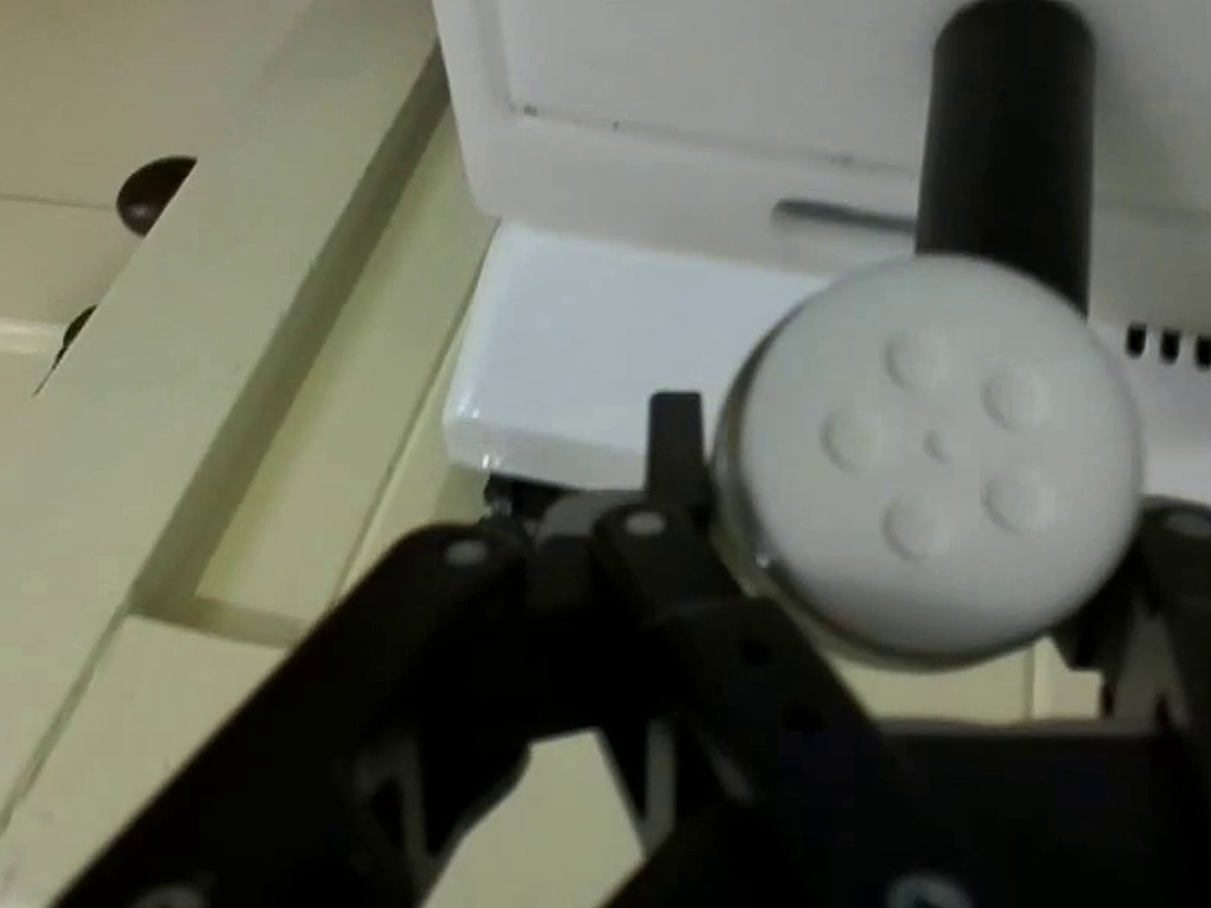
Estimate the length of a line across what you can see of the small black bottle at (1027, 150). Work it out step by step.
Real span ~ 3.8 cm
Endpoints: (924, 147), (1091, 152)
Apparent span = sqrt((1091 - 924)**2 + (152 - 147)**2) = 167 px
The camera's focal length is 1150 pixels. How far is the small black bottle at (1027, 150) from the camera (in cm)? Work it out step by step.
Depth = focal length * real span / apparent span = 1150 * 3.8 / 167 = 26.2 cm
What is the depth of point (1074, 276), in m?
0.25
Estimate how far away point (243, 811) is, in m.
0.08
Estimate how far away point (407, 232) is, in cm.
55.5
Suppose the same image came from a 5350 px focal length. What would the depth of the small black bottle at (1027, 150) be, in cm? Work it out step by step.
Depth = focal length * real span / apparent span = 5350 * 3.8 / 167 = 121.7 cm
